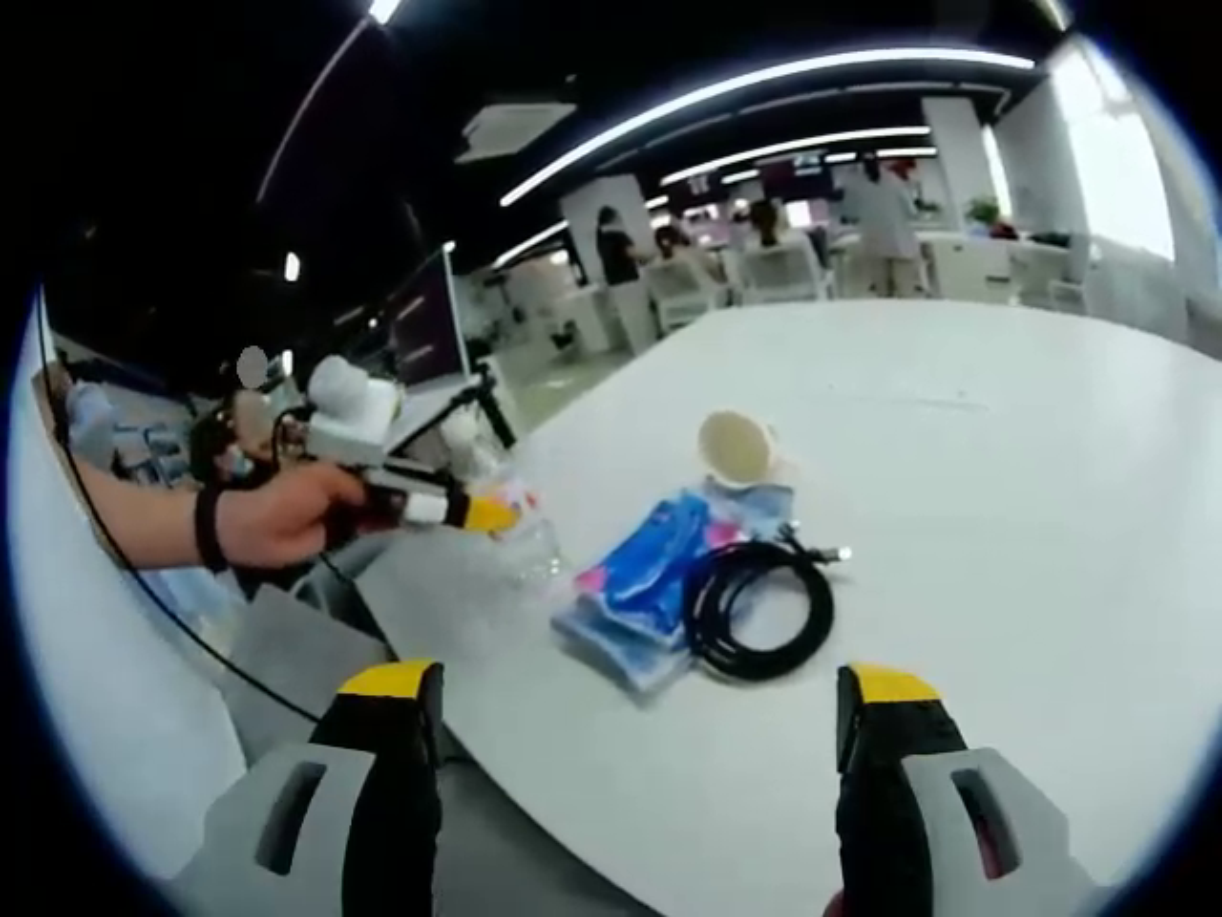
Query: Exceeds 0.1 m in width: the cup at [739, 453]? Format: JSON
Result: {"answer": false}
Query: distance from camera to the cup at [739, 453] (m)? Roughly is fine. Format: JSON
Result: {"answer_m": 0.36}
